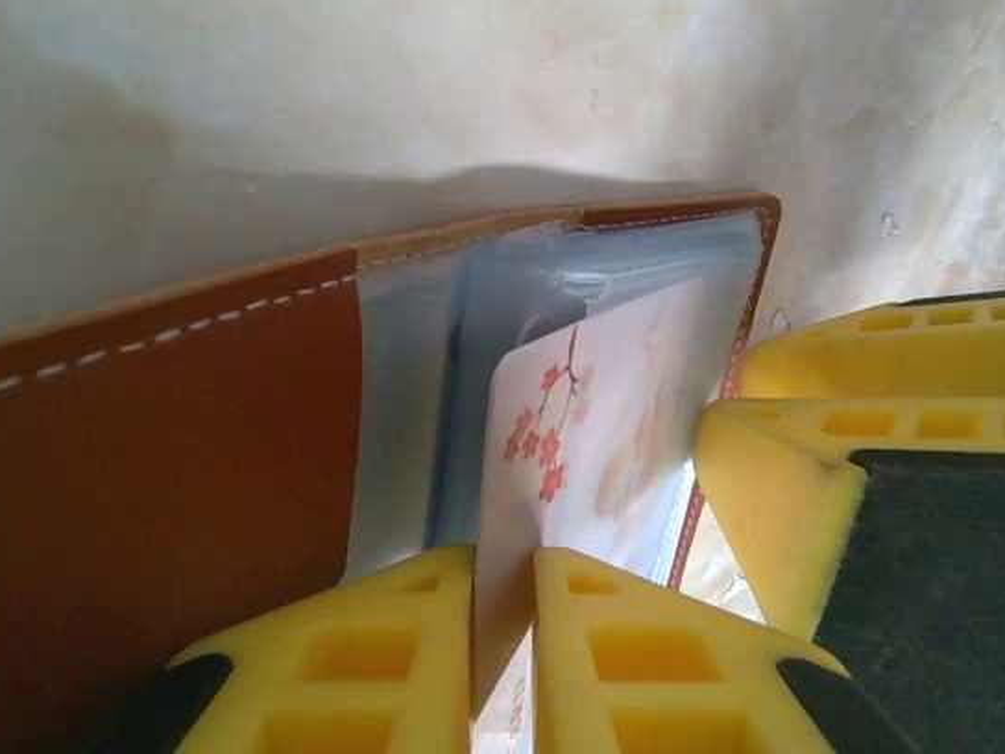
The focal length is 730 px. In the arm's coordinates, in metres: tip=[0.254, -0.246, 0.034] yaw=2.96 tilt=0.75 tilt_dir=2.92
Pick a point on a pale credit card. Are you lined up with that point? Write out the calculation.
Pale credit card: pixel (569, 420)
Spot straight below the gripper: (462, 547)
Offset right in the picture ≈ 0.014 m
Offset up in the picture ≈ 0.018 m
Picture right, in the arm's axes = (cos(yaw), sin(yaw)) = (cos(2.96), sin(2.96)) = (-0.984, 0.181)
Picture up, in the arm's axes = (-sin(yaw), cos(yaw)) = (-0.181, -0.984)
Move = offset right × picture right + offset up × picture up = 0.014 × (-0.984, 0.181) + 0.018 × (-0.181, -0.984) = (-0.017, -0.015) m
Target = tip + move = (0.254, -0.246) + (-0.017, -0.015) = (0.237, -0.261) m
Distance to move = √((-0.017)² + (-0.015)²) = 0.023 m
Lined up (within 0.02 m)? 0.023 ≥ 0.02, so no
